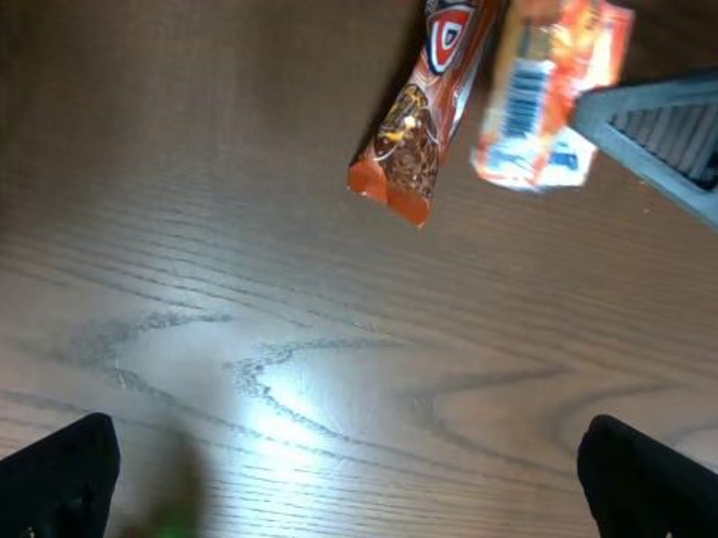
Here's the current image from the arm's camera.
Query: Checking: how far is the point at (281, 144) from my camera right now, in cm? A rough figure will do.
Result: Close to 26 cm.
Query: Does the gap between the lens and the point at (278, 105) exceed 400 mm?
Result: no
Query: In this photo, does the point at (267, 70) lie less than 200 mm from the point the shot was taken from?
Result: no
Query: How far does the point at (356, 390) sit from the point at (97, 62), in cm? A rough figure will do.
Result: Looks like 23 cm.
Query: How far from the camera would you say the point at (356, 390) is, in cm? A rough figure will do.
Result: Maybe 31 cm.
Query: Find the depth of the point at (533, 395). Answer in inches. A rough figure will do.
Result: 13 in from the camera.
